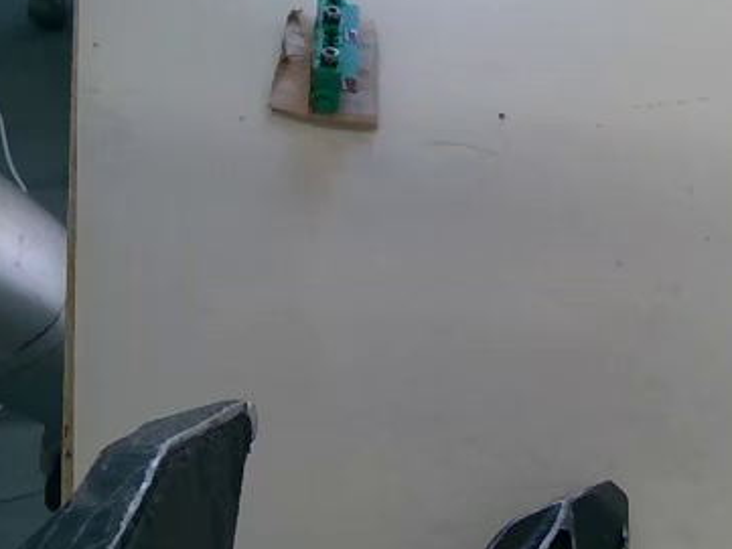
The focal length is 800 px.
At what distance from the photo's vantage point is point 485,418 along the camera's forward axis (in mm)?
168

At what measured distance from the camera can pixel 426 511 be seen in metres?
0.152

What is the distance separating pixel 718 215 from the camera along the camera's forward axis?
8.52 inches

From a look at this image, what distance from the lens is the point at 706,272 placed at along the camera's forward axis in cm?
20.2

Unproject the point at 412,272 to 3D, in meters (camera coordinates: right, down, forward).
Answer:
(0.012, 0.000, 0.195)

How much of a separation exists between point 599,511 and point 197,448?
9.4cm

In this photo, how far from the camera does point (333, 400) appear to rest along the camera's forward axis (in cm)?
16.9

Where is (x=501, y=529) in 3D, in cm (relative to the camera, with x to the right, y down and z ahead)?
(2.6, 5.0, 14.9)

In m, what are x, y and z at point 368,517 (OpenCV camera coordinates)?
(0.000, 0.047, 0.150)

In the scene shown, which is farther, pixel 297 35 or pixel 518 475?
pixel 297 35

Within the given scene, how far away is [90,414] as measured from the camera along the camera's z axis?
0.537ft

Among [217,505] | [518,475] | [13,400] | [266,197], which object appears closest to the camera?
[217,505]

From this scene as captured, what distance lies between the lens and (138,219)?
199mm

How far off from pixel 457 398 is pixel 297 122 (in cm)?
9.6

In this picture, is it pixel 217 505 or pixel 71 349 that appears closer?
pixel 217 505

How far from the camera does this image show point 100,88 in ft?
0.748

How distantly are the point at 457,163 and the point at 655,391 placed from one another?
85 millimetres

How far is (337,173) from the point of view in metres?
0.216

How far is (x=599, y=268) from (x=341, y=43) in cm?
9.9

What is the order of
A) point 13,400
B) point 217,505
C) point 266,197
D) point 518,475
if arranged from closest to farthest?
1. point 217,505
2. point 518,475
3. point 266,197
4. point 13,400

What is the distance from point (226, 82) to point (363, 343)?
0.321 feet

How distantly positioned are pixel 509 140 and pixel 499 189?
0.021 m
